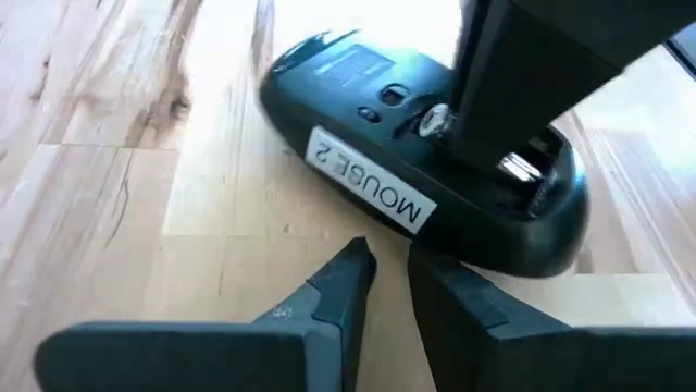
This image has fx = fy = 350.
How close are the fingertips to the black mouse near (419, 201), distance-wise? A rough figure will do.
Approximately 25 mm.
